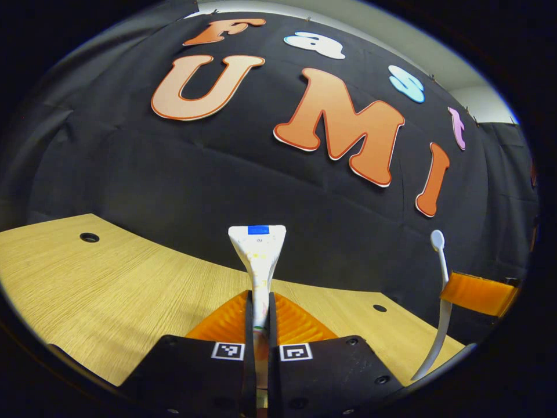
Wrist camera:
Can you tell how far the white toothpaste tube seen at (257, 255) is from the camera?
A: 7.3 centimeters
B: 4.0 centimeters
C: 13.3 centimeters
C: 13.3 centimeters
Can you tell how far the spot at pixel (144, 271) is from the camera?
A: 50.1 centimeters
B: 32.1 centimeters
B: 32.1 centimeters
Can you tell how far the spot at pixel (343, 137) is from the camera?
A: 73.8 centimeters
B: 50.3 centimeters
B: 50.3 centimeters
